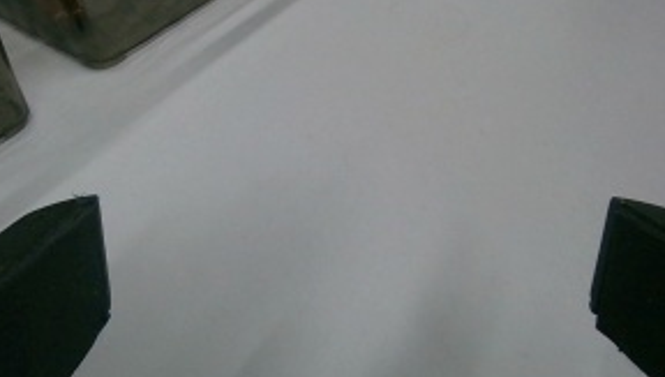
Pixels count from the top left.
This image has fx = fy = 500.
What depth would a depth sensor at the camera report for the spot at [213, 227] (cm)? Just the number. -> 16
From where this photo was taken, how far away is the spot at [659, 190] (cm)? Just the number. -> 19
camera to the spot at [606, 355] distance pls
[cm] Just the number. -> 15
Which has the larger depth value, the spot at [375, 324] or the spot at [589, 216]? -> spot at [589, 216]
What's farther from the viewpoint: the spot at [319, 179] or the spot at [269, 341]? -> spot at [319, 179]
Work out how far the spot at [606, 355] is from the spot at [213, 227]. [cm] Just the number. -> 12
